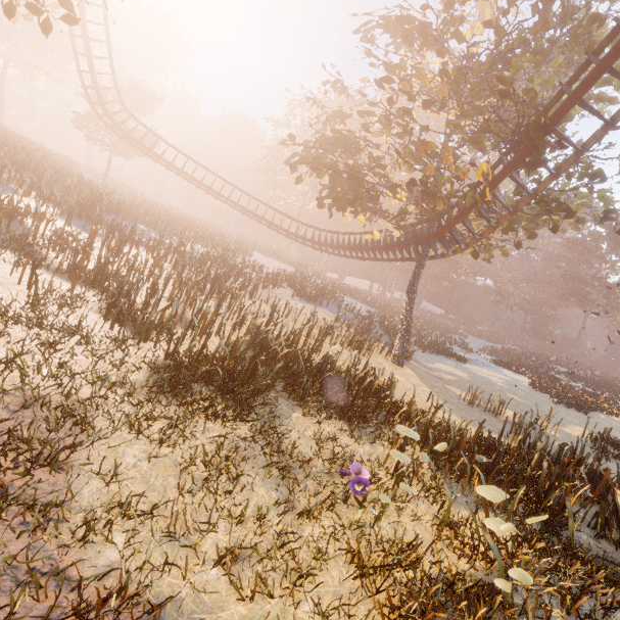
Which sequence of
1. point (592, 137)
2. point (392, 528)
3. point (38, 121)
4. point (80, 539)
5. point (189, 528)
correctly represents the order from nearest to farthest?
point (80, 539), point (189, 528), point (392, 528), point (592, 137), point (38, 121)

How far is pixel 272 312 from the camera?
44.8 ft

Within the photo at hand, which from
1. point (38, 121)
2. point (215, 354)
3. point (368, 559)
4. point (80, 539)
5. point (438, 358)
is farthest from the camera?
point (38, 121)

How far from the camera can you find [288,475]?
645cm

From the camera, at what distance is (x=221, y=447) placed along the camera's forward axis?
6204 millimetres

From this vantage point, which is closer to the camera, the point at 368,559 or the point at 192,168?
the point at 368,559

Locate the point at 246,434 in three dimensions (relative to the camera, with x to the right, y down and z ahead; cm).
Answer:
(-129, 255, 667)

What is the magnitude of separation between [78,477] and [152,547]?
4.74 feet

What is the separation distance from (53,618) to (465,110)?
15.5 meters

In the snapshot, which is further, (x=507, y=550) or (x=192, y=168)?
(x=192, y=168)

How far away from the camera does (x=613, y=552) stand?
7.23m

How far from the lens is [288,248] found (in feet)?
169

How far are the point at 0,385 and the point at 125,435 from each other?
2.00 m

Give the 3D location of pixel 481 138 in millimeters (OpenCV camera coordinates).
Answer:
(6443, -6435, 12286)

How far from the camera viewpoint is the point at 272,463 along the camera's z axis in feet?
20.9

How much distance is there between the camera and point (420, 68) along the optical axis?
12296 millimetres

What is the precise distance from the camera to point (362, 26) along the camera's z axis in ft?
48.0

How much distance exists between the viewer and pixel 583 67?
10.5m

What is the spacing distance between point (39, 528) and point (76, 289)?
771cm

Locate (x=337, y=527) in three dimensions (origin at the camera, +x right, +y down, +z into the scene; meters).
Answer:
(0.49, 3.83, 5.74)

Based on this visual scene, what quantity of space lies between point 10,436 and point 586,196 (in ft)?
70.1

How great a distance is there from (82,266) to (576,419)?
2556cm

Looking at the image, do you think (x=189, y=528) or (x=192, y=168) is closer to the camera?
(x=189, y=528)
